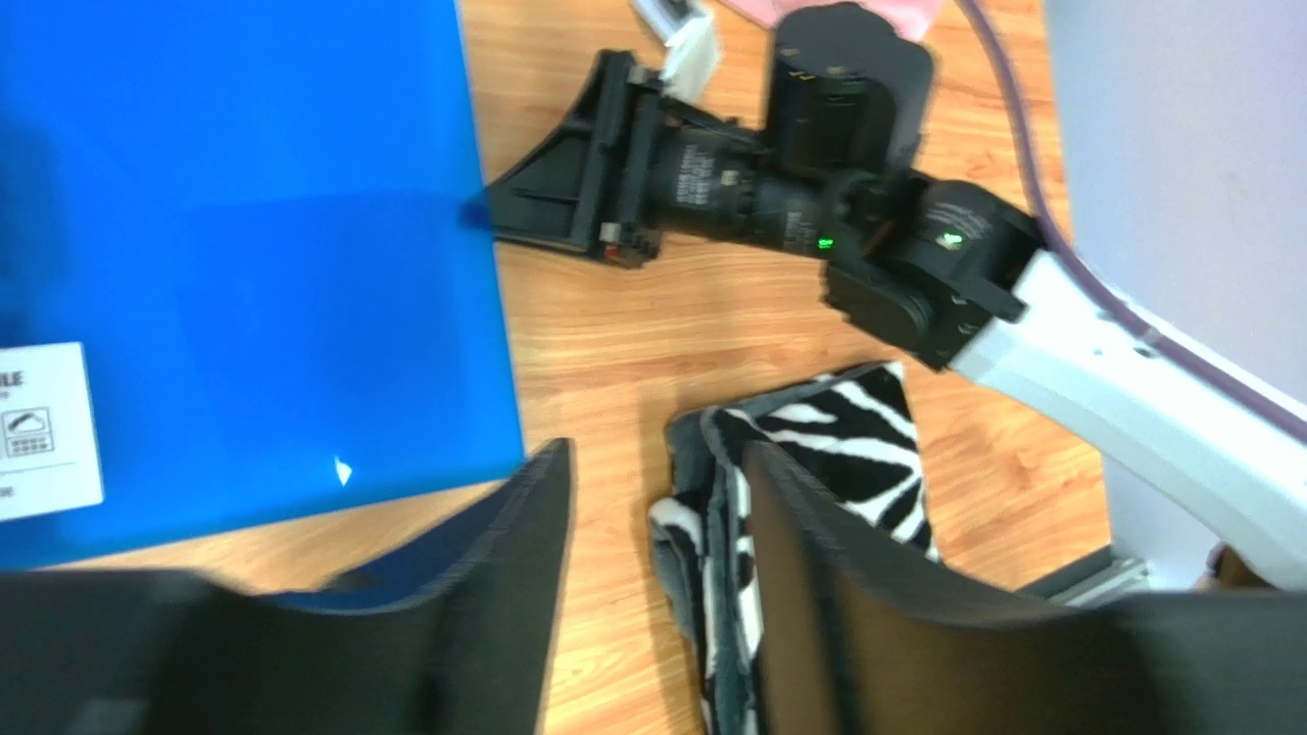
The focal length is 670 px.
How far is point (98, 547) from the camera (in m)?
0.305
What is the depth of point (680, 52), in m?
0.355
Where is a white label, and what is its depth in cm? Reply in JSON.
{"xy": [52, 481], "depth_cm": 29.5}
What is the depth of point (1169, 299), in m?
0.734
